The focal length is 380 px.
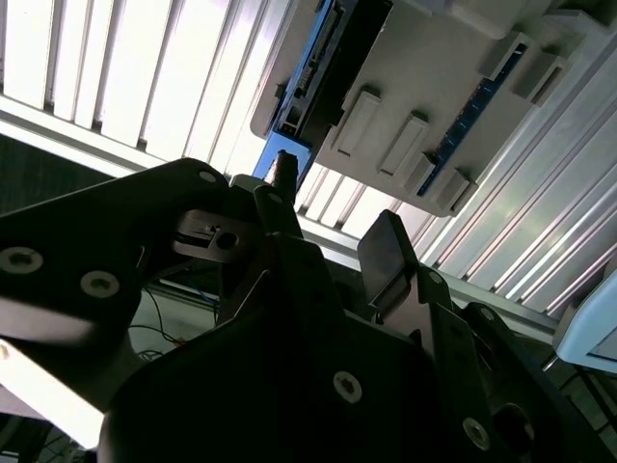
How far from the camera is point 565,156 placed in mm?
343

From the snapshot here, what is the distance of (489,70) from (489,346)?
0.815ft

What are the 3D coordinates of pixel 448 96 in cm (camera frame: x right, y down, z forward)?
(11.5, -10.7, 30.8)

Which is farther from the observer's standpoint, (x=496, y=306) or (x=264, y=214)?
(x=496, y=306)

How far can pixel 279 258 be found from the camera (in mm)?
86

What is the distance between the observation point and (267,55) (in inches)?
11.83

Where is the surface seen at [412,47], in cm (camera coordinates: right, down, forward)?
(8.0, -13.9, 28.9)

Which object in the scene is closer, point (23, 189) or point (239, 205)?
point (239, 205)

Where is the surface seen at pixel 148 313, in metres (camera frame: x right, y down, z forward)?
(-0.568, 0.304, 1.363)

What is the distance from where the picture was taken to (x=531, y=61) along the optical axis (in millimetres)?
292

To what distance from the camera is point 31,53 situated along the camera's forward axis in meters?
0.299

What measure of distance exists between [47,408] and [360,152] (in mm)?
300

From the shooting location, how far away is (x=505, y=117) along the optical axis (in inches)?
12.48

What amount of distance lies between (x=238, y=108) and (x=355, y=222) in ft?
0.506

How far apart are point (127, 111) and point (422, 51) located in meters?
0.247

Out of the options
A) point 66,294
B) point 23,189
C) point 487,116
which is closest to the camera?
point 66,294

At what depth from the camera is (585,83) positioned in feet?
1.018

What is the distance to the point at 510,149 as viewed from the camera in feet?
1.114

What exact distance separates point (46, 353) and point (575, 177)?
16.53 inches

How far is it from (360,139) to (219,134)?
123 mm

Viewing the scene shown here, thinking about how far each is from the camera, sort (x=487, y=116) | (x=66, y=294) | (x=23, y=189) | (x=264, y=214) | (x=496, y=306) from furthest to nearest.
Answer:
(x=23, y=189)
(x=496, y=306)
(x=487, y=116)
(x=264, y=214)
(x=66, y=294)

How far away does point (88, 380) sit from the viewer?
0.061 meters

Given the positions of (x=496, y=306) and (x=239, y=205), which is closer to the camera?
(x=239, y=205)
